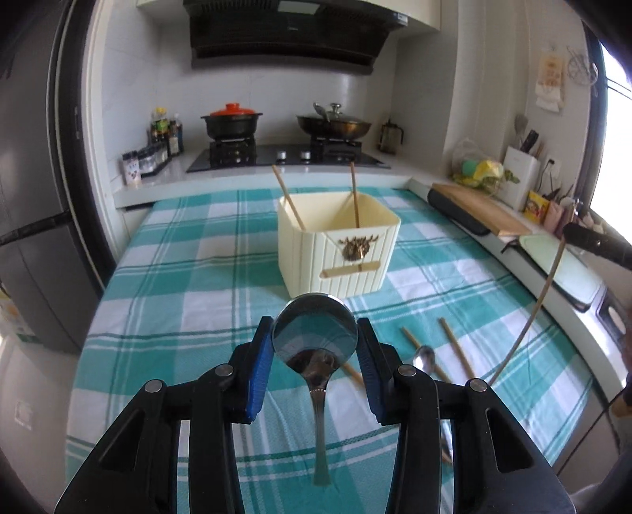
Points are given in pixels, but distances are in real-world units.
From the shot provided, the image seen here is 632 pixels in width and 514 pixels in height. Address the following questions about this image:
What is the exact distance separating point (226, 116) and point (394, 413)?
0.948 metres

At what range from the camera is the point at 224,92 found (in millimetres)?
925

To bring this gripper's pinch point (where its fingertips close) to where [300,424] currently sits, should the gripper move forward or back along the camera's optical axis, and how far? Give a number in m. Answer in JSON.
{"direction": "forward", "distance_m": 0.087}

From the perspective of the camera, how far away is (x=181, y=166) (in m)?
0.772

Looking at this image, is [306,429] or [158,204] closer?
[306,429]

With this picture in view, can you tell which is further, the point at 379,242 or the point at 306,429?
the point at 379,242

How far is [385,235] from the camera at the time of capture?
32.7 centimetres

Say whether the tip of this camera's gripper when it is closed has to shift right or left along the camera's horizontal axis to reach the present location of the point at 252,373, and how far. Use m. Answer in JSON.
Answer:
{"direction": "left", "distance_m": 0.021}

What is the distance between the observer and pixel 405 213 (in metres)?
0.670

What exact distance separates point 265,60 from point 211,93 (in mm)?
309

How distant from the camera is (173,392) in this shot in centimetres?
6.7

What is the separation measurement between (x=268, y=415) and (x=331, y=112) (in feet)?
3.447

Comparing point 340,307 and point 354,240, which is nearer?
point 340,307

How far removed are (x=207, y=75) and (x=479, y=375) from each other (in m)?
1.429

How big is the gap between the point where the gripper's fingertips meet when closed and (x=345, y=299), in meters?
0.253

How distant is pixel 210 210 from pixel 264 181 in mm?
192

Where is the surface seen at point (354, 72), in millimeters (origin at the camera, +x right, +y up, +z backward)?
(219, 1015, -1008)

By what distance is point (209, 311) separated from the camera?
333mm

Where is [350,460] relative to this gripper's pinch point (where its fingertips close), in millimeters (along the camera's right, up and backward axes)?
(37, -166, -54)

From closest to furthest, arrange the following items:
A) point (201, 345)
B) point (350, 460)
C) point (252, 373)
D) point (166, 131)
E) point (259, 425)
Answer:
point (252, 373) < point (350, 460) < point (259, 425) < point (201, 345) < point (166, 131)

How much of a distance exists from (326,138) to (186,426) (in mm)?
985

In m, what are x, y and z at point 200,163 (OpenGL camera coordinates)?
(-0.417, 0.360, -0.771)

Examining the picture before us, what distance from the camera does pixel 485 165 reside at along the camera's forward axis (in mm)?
716

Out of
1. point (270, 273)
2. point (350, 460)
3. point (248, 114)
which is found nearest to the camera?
point (350, 460)

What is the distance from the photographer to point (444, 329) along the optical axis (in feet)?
1.094

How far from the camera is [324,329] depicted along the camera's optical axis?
11.4 cm

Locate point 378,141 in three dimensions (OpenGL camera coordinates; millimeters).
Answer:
(377, 704, -1271)
